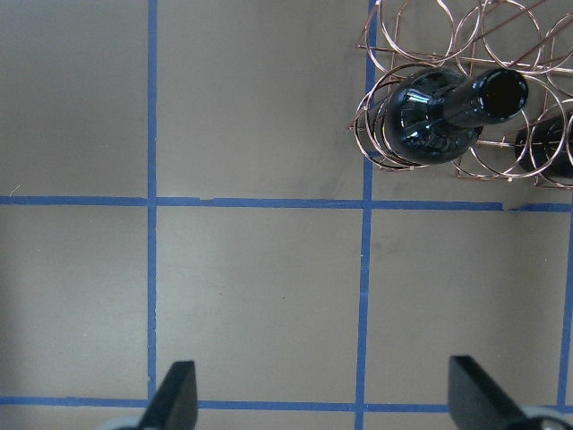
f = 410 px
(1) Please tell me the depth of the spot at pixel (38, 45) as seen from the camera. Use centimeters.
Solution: 45.8 centimeters.
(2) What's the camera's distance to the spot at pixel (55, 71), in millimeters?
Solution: 460 millimeters.
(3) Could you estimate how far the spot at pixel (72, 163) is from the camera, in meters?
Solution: 0.468 meters.
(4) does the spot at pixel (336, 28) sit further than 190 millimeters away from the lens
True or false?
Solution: True.
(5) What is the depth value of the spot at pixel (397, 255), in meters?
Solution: 0.474 meters.
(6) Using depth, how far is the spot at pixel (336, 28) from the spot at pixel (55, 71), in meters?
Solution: 0.317 meters.
